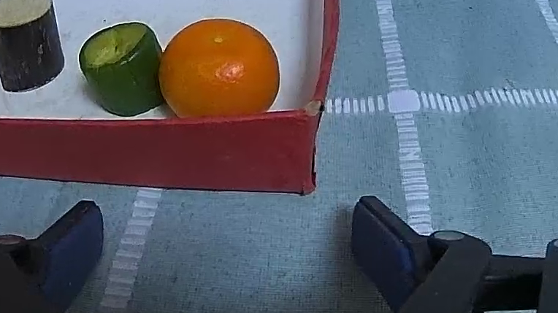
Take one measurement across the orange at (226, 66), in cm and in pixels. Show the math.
Actual size ≈ 4.3 cm
Opposite edges: (159, 69), (278, 65)
Size in the image = sqrt((278 - 159)^2 + (69 - 65)^2) = 119 px
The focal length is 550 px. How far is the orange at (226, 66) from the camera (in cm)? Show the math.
Distance = focal length * actual size / size in the image = 550 * 4.3 / 119 = 19.9 cm
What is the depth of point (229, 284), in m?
0.151
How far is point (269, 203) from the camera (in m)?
0.175
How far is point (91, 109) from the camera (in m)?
0.225
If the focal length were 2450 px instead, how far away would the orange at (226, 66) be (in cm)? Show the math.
Distance = focal length * actual size / size in the image = 2450 * 4.3 / 119 = 88.5 cm
